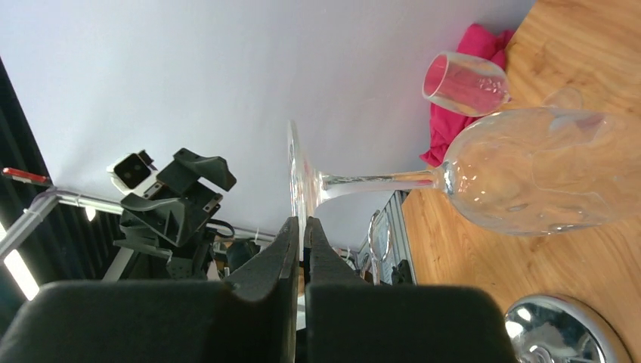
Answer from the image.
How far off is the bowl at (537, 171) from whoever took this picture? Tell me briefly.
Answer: About 0.153 m.
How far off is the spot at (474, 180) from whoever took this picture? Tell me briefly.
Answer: About 0.161 m.
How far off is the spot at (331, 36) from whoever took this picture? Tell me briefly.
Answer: About 0.618 m.
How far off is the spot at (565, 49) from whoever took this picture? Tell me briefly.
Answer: About 0.432 m.
